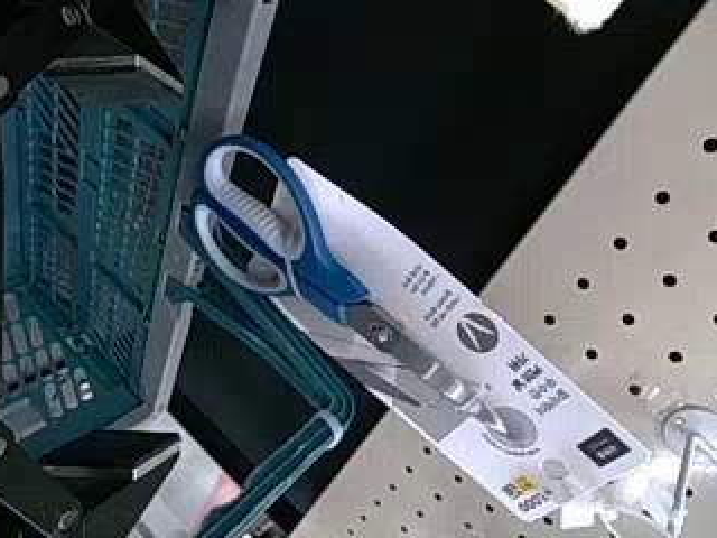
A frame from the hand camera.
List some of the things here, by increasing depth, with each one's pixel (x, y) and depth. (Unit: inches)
1. blue scissors: [294, 258]; 7.8 in
2. teal plastic basket: [88, 187]; 10.8 in

